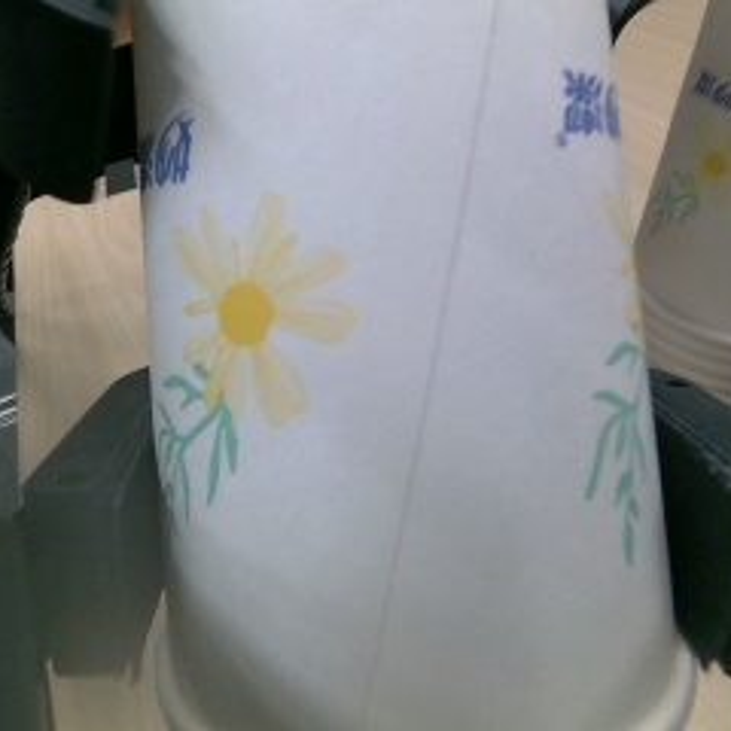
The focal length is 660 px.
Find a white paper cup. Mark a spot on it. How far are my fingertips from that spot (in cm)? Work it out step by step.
Where the fingertips would meet: at (392, 403), depth ≈ 11.2 cm
White paper cup: at (418, 565), depth ≈ 6.4 cm
Forward = object depth - fingertip depth = 6.4 - 11.2 = -4.8 cm
Right of the fingertips ≈ -0.1 cm
Down from the fingertips ≈ 1.3 cm
Total distance = √(forward² + right² + down²) = √((-4.8)² + (-0.1)² + 1.3²) = 5.0 cm
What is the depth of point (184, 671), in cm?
7.5
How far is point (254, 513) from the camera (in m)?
0.067
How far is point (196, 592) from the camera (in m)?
0.071
